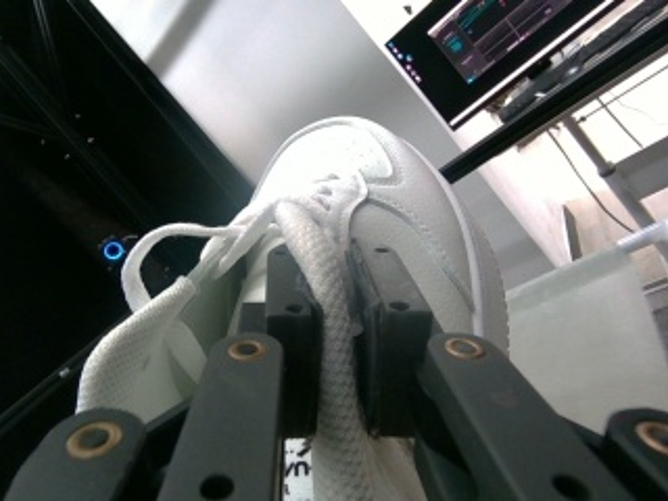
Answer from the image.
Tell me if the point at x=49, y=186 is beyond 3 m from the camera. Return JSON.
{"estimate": false}
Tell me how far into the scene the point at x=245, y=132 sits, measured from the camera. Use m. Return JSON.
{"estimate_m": 1.80}
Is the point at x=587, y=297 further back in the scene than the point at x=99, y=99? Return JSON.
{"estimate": false}
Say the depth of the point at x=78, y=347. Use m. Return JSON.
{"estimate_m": 1.20}
